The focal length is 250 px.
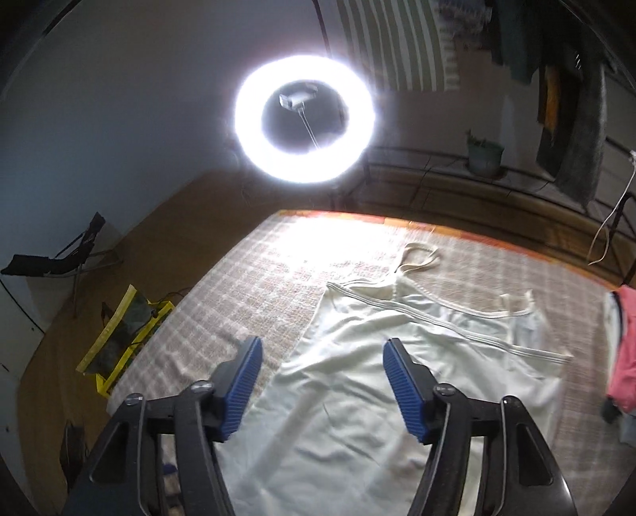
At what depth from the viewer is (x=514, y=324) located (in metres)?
0.253

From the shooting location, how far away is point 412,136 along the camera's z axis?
112.6 centimetres

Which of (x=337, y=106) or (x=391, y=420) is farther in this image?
(x=337, y=106)

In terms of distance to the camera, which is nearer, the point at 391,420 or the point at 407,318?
the point at 391,420

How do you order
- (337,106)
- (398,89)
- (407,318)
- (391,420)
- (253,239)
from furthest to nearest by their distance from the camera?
1. (398,89)
2. (253,239)
3. (337,106)
4. (407,318)
5. (391,420)

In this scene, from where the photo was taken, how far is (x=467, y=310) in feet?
0.958

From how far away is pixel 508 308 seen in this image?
0.273m

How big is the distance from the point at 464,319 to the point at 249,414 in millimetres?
305

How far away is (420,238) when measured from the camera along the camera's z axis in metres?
0.419

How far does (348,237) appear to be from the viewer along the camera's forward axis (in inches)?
18.50

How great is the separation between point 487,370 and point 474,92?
1.238m

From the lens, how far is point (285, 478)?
188mm

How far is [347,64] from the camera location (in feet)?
1.015

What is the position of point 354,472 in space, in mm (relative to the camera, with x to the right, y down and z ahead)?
(32, 196, 182)

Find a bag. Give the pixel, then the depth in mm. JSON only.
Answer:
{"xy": [123, 341], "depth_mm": 477}

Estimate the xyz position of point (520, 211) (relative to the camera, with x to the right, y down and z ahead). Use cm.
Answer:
(93.0, -29.5, 84.5)

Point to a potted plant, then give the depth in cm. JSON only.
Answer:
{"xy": [485, 153], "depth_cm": 65.1}

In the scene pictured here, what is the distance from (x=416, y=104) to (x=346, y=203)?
672 mm

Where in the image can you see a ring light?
[304, 119]

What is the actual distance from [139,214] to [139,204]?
0.300 ft
